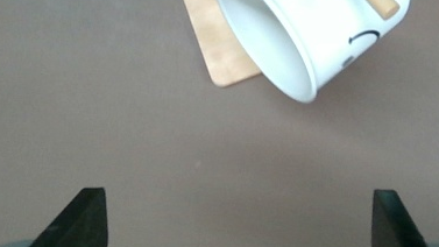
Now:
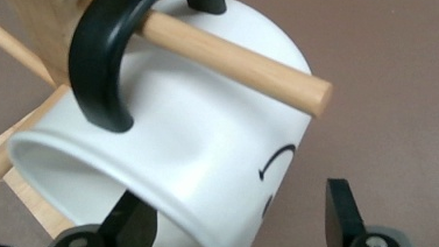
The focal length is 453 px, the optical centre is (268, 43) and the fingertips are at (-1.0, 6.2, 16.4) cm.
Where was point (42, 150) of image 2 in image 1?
out of view
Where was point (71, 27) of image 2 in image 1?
out of view
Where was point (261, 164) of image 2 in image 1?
[352, 34]
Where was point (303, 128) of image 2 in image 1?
[385, 26]
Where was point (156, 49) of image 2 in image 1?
out of view
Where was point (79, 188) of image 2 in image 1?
[240, 10]
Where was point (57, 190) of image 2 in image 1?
[229, 7]
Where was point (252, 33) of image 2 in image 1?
out of view
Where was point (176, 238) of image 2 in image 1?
[291, 57]
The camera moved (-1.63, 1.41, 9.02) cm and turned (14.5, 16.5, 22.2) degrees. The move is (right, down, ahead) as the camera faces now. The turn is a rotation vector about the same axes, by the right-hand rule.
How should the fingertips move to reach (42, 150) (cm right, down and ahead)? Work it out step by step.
Match in image 1: out of view, so can't triangulate
Estimated depth ≈ 16.4 cm
Right of the camera = (x − centre x) × depth ÷ focal length = (42 − 268) × 16.4 ÷ 453 = -8.2 cm
Down from the camera = (y − centre y) × depth ÷ focal length = (150 − 43) × 16.4 ÷ 453 = 3.9 cm
Offset = (right, down, depth) − fingertips = (-8.2, 3.9, 16.4) − (-1.0, 6.2, 16.4) = (-7.2, -2.3, 0.0) cm
If I closed now, would that point be between the fingertips? no
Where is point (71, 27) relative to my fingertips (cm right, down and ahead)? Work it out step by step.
Match in image 1: out of view, so can't triangulate
Estimated depth ≈ 14.6 cm
Right of the camera = (x − centre x) × depth ÷ focal length = (71 − 268) × 14.6 ÷ 453 = -6.3 cm
Down from the camera = (y − centre y) × depth ÷ focal length = (27 − 43) × 14.6 ÷ 453 = -0.5 cm
Offset = (right, down, depth) − fingertips = (-6.3, -0.5, 14.6) − (-1.0, 6.2, 16.4) = (-5.3, -6.7, -1.8) cm
If I closed now, would that point be between the fingertips? no
